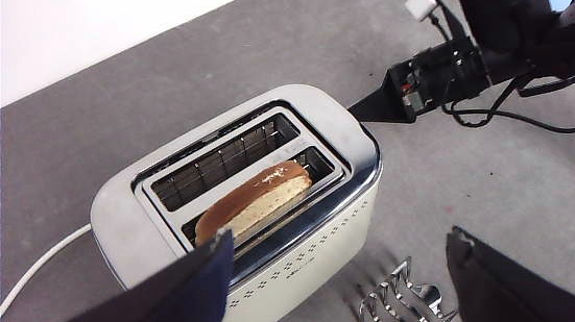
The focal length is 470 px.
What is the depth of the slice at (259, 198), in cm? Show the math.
Physical size ≈ 9.9 cm
Opposite edges: (197, 243), (303, 168)
Apparent size = √((303 - 197)² + (243 - 168)²) = 130 px
Depth = focal length · physical size / apparent size = 470 · 9.9 / 130 = 35.8 cm
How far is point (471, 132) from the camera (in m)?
0.703
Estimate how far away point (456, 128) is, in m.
0.707
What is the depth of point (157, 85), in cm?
72.2
